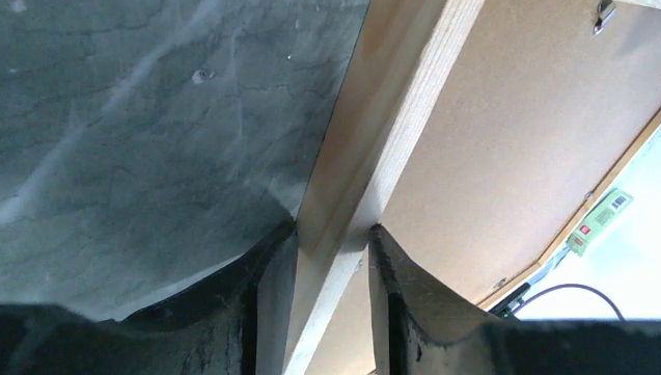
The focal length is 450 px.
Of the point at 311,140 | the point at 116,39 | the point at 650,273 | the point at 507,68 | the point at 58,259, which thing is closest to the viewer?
the point at 116,39

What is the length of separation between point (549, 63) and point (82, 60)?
0.160 meters

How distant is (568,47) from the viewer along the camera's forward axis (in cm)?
17.1

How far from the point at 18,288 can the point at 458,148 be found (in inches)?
5.48

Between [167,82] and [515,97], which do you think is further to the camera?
[515,97]

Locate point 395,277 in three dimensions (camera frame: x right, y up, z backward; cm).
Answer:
(1.4, -1.9, -9.5)

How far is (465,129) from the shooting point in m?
0.161

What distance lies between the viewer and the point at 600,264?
0.820m

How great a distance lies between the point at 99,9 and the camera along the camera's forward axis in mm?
72

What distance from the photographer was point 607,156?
1.302 feet

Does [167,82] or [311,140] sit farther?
[311,140]

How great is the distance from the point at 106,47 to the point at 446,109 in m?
0.100

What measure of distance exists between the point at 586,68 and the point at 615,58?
0.036 meters

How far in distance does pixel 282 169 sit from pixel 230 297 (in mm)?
51

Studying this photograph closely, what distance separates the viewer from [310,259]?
0.149 metres

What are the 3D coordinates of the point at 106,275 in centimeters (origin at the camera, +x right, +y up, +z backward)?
(-5.5, -2.2, -11.2)

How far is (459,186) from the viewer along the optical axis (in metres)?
0.197

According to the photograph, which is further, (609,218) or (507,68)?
(609,218)

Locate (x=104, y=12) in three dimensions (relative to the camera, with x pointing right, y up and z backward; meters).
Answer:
(-0.036, 0.028, -0.072)

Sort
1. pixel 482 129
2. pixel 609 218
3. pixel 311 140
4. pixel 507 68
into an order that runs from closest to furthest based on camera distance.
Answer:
pixel 311 140 → pixel 507 68 → pixel 482 129 → pixel 609 218

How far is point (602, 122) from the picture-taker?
0.293m

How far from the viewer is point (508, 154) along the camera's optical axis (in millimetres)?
210

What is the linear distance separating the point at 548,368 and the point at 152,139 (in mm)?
85
